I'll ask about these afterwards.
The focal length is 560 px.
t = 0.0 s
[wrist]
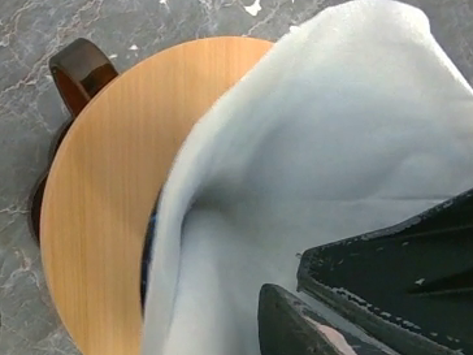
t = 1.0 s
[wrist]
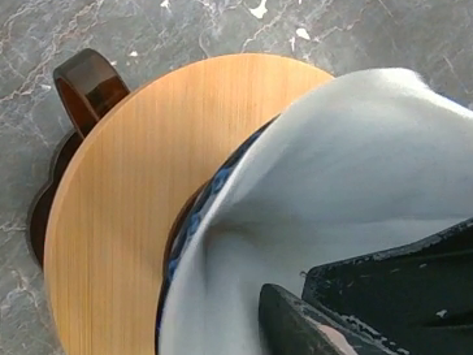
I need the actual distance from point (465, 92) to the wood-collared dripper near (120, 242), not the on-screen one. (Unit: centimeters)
24.5
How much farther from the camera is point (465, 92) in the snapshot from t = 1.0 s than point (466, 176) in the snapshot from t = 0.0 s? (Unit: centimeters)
16.3
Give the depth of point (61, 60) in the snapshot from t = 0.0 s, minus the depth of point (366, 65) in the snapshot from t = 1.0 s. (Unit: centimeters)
-12.1
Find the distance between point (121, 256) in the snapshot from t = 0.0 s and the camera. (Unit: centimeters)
16.4
